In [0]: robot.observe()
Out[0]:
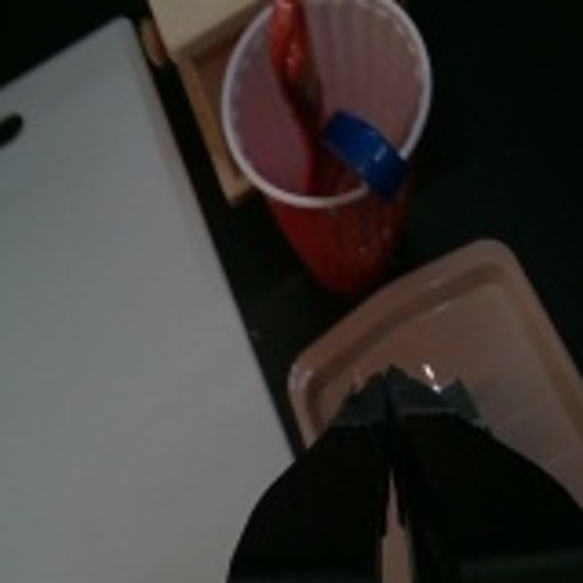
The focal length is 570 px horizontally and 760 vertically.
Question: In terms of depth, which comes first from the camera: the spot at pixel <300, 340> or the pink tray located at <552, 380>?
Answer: The pink tray located at <552, 380>

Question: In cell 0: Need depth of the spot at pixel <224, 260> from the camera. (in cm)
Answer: 39.5 cm

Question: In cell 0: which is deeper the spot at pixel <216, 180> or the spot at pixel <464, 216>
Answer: The spot at pixel <216, 180>

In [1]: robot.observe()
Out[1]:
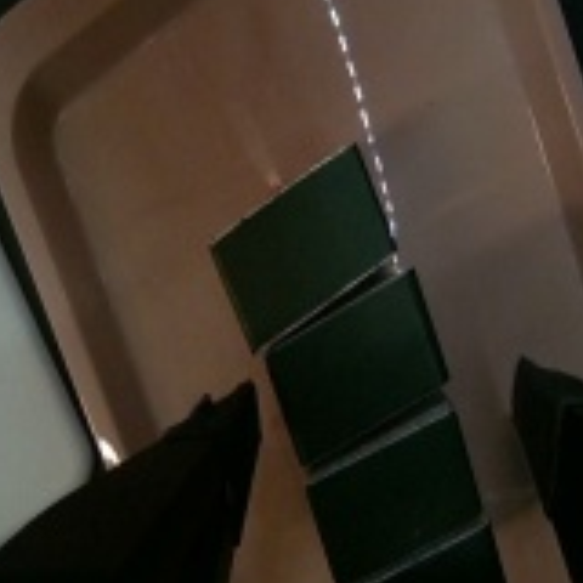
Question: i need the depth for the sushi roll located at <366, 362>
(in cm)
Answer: 12.4 cm

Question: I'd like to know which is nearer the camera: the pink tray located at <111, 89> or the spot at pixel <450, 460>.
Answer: The spot at pixel <450, 460>

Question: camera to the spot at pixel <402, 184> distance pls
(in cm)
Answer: 16.6 cm

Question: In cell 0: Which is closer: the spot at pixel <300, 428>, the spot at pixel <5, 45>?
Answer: The spot at pixel <300, 428>

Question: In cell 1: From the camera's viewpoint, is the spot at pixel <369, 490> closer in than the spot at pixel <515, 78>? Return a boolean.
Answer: True

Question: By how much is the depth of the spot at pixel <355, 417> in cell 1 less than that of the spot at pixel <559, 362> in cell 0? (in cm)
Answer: 18.2 cm

